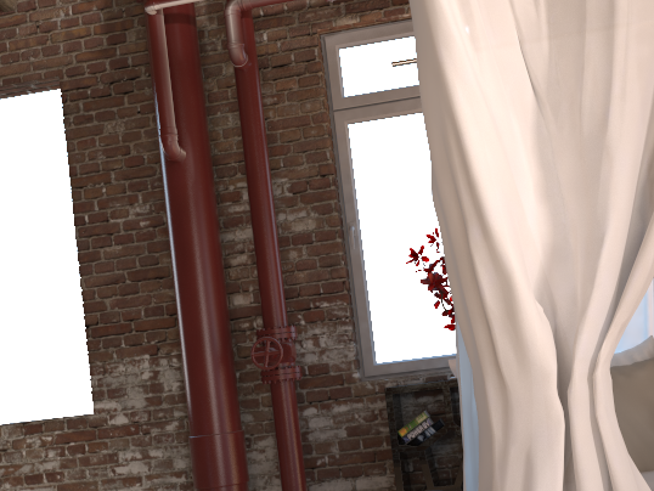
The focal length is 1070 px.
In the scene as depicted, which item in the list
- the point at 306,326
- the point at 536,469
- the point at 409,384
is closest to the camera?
the point at 536,469

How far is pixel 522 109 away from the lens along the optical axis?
186 centimetres

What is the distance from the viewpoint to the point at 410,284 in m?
5.43

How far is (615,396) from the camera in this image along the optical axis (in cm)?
360

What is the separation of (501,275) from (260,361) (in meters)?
3.43

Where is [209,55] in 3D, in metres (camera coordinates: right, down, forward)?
(-0.61, -0.99, 5.65)

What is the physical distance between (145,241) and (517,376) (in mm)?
4066

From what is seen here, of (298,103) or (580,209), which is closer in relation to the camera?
(580,209)

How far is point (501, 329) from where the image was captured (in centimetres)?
177

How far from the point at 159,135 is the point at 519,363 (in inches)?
144

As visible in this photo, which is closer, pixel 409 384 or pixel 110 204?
pixel 409 384

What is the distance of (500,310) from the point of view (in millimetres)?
1766

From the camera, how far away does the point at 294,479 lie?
16.7ft

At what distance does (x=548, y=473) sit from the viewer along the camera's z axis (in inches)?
67.4

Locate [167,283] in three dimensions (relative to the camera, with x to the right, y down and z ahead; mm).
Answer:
(-829, 201, 5572)

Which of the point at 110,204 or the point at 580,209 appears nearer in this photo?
the point at 580,209

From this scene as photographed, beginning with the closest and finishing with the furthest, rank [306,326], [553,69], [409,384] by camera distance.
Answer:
[553,69], [409,384], [306,326]

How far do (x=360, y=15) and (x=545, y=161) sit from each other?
3.81m

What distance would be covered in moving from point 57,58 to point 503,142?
14.5ft

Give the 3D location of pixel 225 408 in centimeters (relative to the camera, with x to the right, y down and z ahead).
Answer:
(-49, 79, 517)

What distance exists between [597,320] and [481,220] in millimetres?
250

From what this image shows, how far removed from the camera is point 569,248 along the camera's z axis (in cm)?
183

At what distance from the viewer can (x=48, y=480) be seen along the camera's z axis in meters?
5.59
